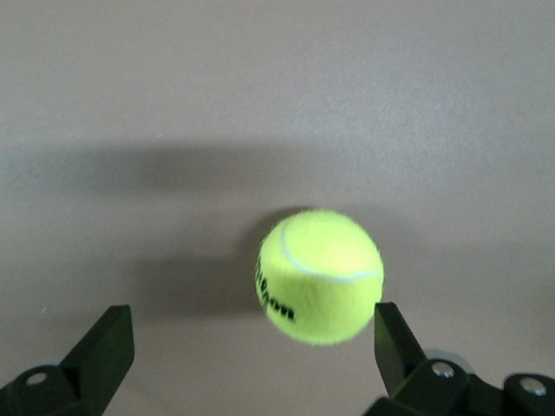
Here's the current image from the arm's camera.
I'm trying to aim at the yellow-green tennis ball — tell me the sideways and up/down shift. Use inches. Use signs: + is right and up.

1.2, 0.1

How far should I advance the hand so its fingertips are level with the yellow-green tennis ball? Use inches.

1.3

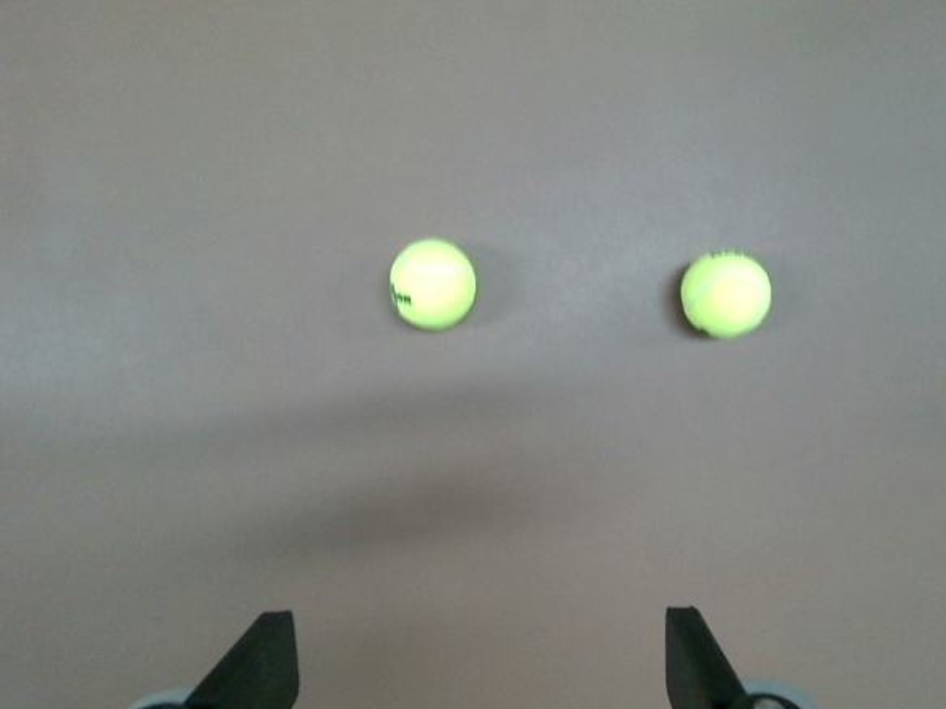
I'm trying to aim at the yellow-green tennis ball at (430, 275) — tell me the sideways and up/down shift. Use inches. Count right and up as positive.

-2.2, 4.4

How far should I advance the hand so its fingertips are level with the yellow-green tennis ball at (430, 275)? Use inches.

12.9

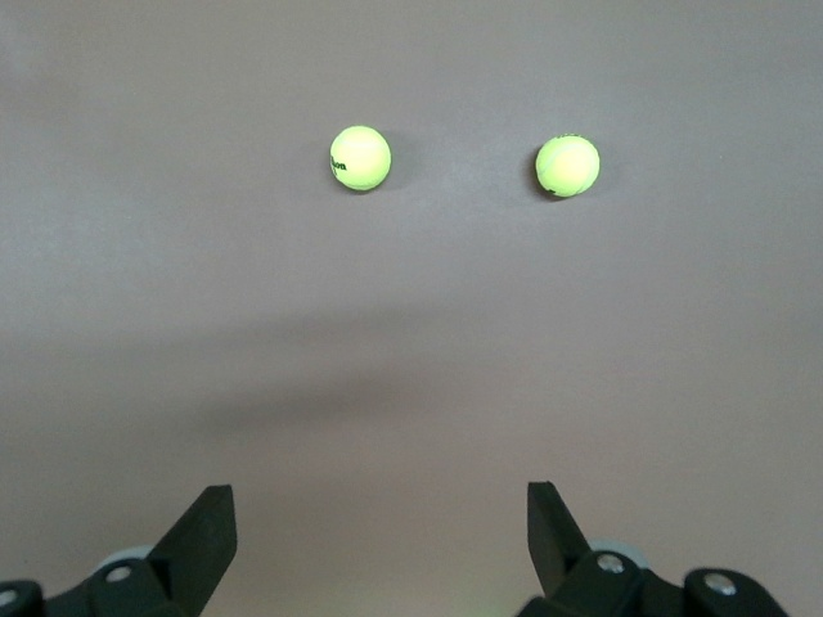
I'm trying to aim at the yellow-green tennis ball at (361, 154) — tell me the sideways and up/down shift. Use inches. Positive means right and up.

-1.7, 7.2

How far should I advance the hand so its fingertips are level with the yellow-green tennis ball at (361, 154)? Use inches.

15.6

